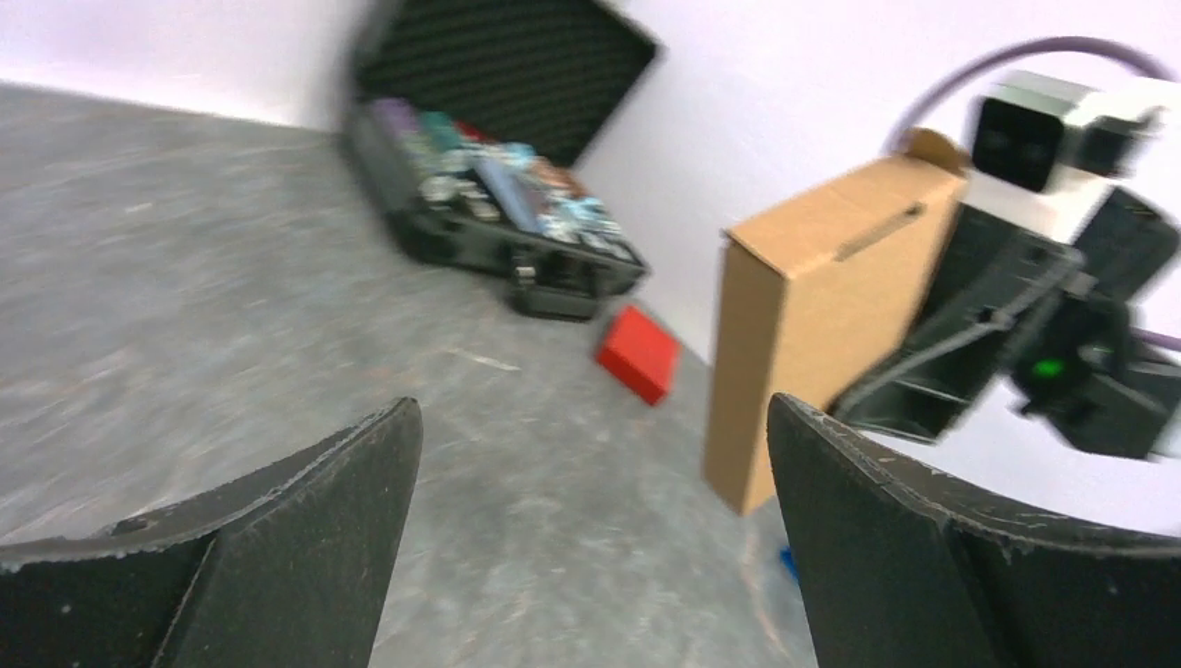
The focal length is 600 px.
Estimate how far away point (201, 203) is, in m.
0.423
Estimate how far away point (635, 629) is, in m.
0.388
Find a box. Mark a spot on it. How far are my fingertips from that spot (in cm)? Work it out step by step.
Where the fingertips would meet: at (592, 411), depth ≈ 14.9 cm
Box: at (834, 256), depth ≈ 17.3 cm
Ahead = object depth − fingertip depth = 17.3 − 14.9 = 2.4 cm
Right of the fingertips ≈ 6.9 cm
Down from the fingertips ≈ -4.1 cm
Total distance = √(ahead² + right² + down²) = √(2.4² + 6.9² + (-4.1)²) = 8.4 cm
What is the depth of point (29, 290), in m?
0.301
